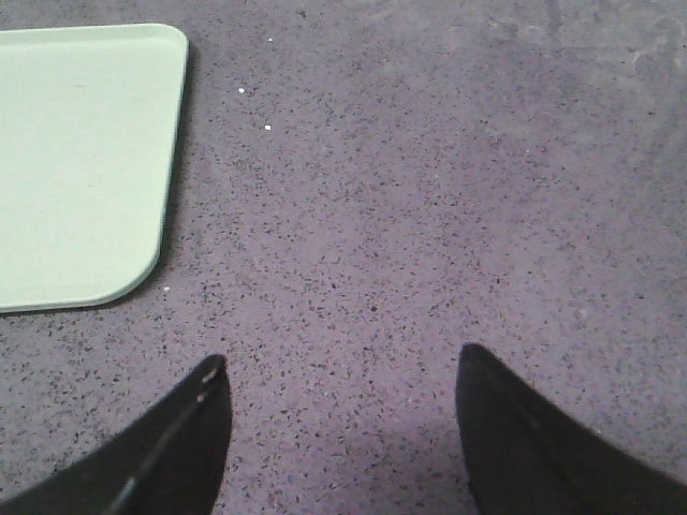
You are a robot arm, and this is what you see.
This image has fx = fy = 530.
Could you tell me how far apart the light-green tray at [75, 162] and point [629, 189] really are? About 36.4 cm.
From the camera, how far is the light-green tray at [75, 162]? About 35.8 cm.
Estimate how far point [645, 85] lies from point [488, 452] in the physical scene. About 40.4 cm.
